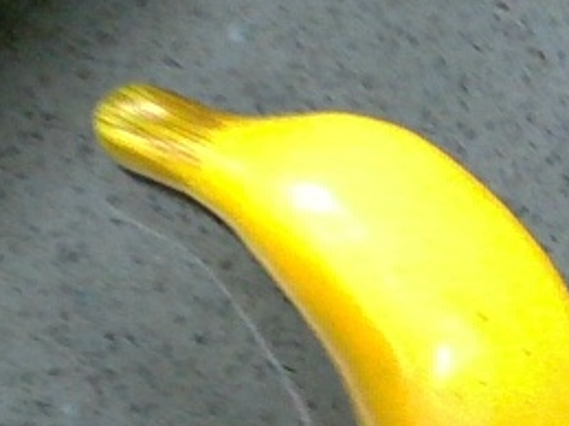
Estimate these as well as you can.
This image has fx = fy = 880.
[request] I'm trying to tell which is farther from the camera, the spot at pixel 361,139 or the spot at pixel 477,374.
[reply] the spot at pixel 361,139
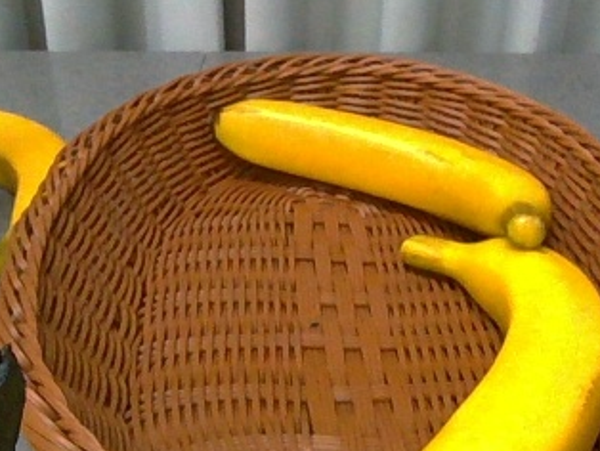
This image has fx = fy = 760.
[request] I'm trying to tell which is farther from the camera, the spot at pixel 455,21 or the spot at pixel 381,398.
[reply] the spot at pixel 455,21
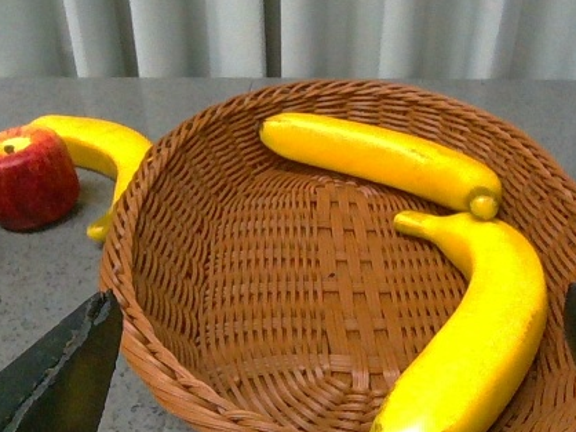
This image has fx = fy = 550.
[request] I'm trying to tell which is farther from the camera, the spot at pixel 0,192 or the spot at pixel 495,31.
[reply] the spot at pixel 495,31
